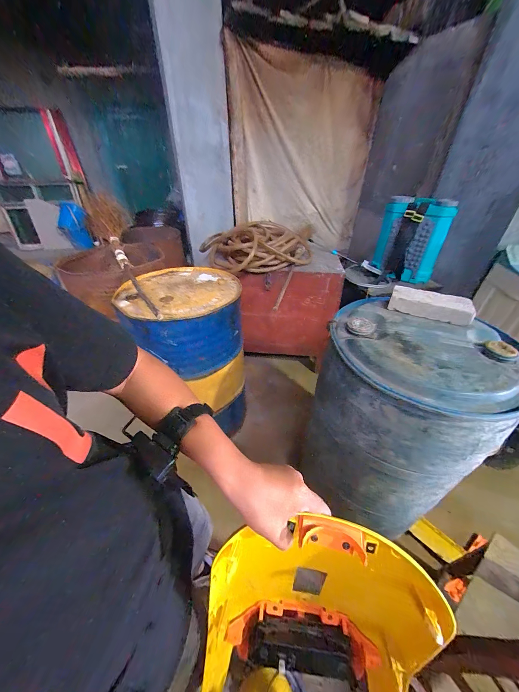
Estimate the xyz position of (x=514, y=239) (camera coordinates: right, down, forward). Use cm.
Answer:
(136.7, -57.0, 135.4)

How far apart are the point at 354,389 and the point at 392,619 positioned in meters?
0.446

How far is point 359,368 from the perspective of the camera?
69.5cm

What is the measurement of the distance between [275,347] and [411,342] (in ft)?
3.939

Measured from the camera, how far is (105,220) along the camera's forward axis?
1.893 m

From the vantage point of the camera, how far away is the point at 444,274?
1.530m

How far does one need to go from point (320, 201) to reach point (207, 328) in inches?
71.25

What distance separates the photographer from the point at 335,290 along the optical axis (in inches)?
61.27

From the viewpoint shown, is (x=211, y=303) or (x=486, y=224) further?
(x=486, y=224)

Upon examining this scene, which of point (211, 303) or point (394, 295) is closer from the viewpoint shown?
point (394, 295)

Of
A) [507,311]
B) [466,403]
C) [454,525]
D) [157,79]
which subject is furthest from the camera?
[157,79]

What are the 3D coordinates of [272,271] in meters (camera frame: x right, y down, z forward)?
(0.077, -0.445, 1.516)

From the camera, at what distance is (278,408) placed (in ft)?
5.538

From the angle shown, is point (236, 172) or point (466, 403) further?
point (236, 172)

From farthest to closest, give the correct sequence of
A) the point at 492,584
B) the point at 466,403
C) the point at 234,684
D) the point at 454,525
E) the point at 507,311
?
the point at 507,311
the point at 454,525
the point at 234,684
the point at 492,584
the point at 466,403

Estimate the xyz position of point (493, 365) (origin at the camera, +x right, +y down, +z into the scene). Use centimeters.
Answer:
(61.7, 5.3, 66.6)

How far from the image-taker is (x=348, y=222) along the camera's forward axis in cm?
230.0

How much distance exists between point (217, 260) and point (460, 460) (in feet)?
5.039

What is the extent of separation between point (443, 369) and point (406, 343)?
115 mm

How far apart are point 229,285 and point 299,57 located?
1416 millimetres

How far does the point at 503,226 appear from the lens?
132.8 centimetres

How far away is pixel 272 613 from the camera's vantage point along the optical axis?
1.575ft

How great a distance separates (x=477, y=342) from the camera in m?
0.767
